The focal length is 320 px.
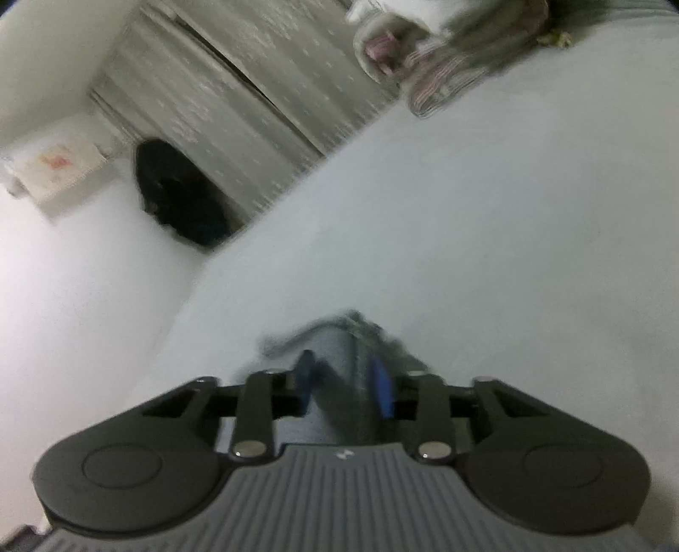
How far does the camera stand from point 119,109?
1886mm

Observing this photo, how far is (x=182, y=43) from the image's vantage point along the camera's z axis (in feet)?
5.37

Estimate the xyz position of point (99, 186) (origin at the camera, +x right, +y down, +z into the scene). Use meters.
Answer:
(-1.844, -0.711, 1.796)

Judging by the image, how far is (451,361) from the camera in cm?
16.1

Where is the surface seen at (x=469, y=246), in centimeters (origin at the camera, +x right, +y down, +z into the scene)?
(9.2, -2.4, 21.6)

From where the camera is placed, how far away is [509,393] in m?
0.08

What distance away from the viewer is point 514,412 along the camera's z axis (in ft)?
0.23

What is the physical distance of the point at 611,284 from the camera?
110mm

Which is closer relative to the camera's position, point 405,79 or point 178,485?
point 178,485

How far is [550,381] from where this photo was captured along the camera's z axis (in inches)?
4.30

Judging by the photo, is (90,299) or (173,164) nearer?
(90,299)

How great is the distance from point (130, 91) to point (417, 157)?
2.68 meters

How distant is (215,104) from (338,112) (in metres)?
0.94

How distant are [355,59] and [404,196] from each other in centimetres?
199.5

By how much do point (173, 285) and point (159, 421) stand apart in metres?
2.28

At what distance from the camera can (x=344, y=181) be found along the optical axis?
67.7 centimetres

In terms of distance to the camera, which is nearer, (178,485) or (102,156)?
(178,485)

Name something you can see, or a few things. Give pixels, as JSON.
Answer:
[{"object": "grey cloth", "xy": [344, 365]}]
